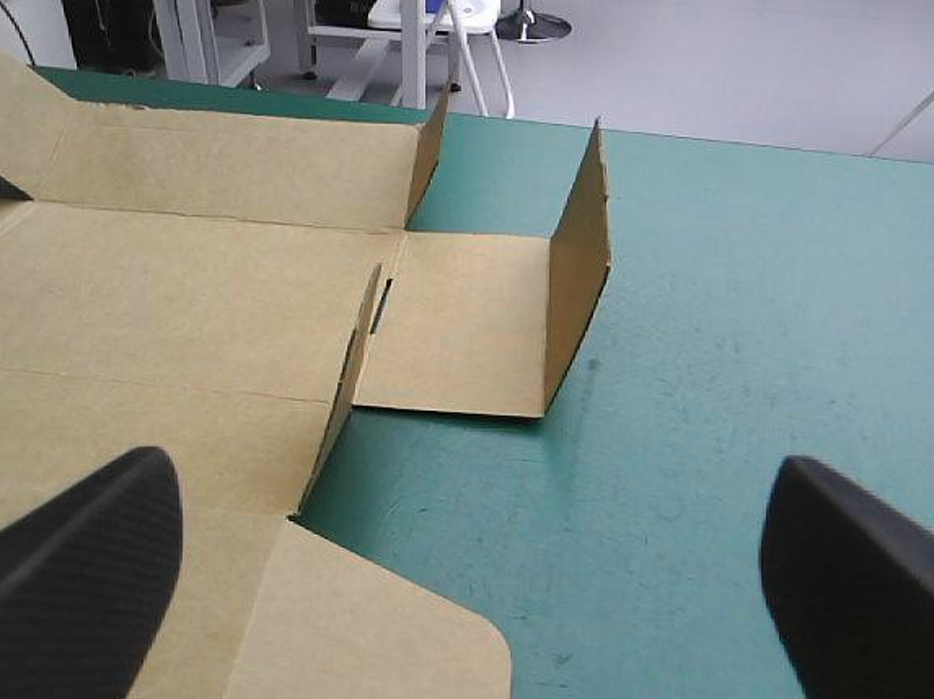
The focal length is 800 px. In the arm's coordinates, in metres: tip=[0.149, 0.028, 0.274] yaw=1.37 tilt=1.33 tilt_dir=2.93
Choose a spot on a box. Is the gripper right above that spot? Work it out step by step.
Box: pixel (189, 302)
Spot straight below the gripper: below the picture
Gap right in the picture ≈ -0.162 m
Gap up in the picture ≈ 0.318 m
Picture right, in the arm's axes = (cos(yaw), sin(yaw)) = (cos(1.37), sin(1.37)) = (0.199, 0.980)
Picture up, in the arm's axes = (-sin(yaw), cos(yaw)) = (-0.980, 0.199)
Move = gap right * picture right + gap up * picture up = -0.162 * (0.199, 0.980) + 0.318 * (-0.980, 0.199) = (-0.344, -0.095) m
Goal = tip + move = (0.149, 0.028) + (-0.344, -0.095) = (-0.195, -0.067) m
Distance to move = sqrt((-0.344)^2 + (-0.095)^2) = 0.357 m
Lined up (within 0.02 m)? 0.357 >= 0.02, so no
